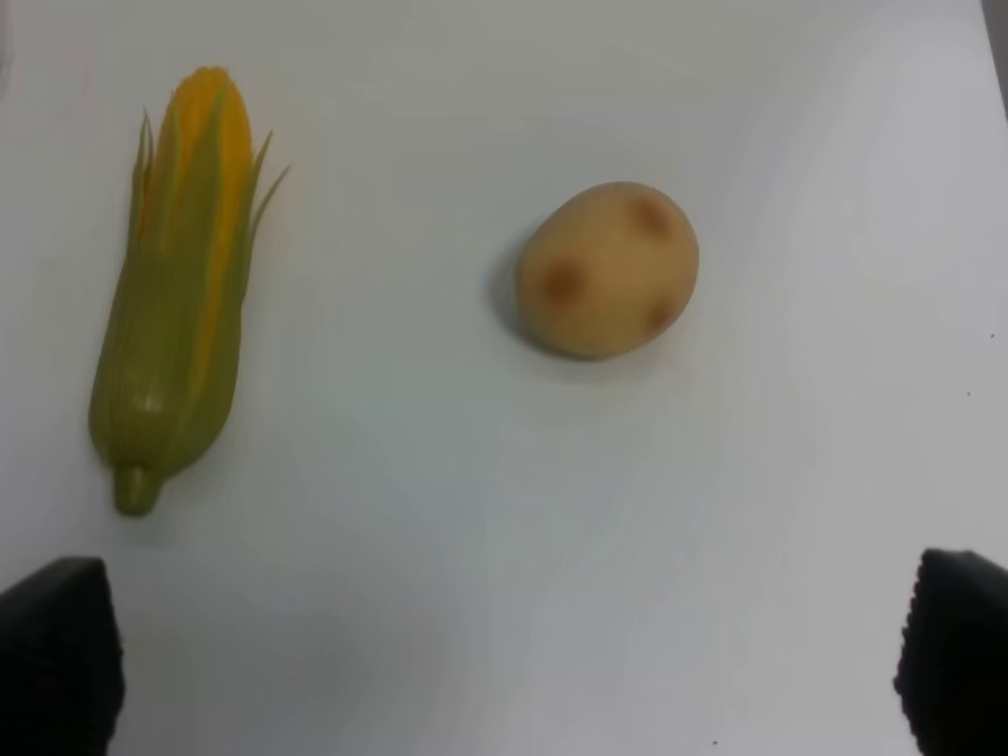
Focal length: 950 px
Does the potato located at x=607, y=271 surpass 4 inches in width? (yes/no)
No.

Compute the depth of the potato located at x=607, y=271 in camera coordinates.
~357 millimetres.

